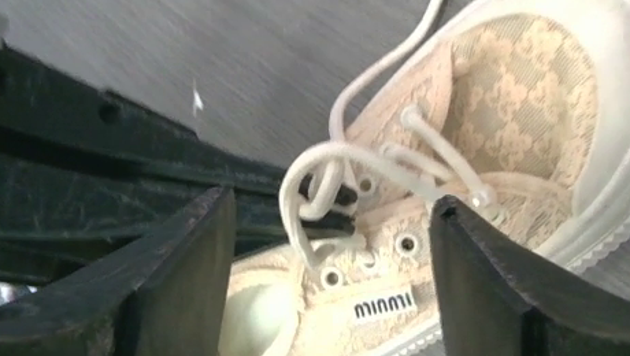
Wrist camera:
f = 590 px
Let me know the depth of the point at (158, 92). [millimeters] Somewhere near 388 mm.
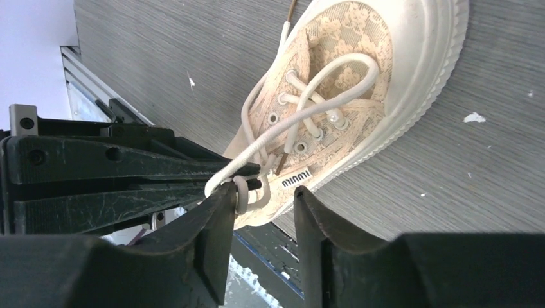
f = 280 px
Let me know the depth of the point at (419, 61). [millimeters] Somewhere near 137 mm.
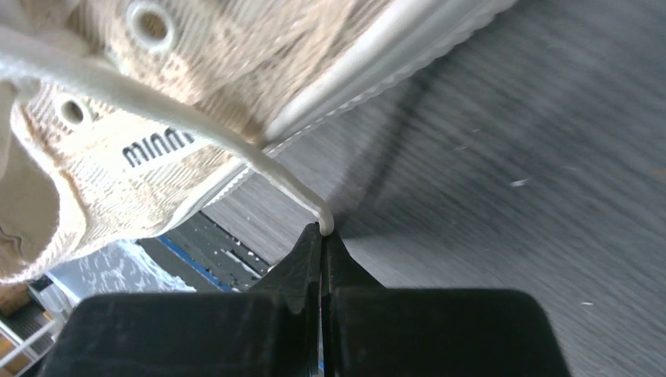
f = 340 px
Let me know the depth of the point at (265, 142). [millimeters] Somewhere near 79 mm.
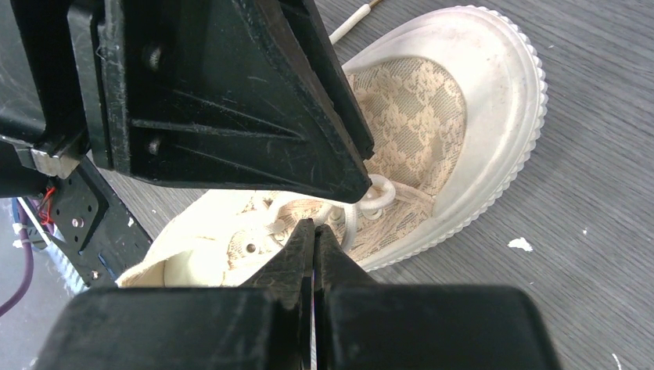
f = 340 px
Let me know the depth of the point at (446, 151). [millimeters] Somewhere near 137 mm.
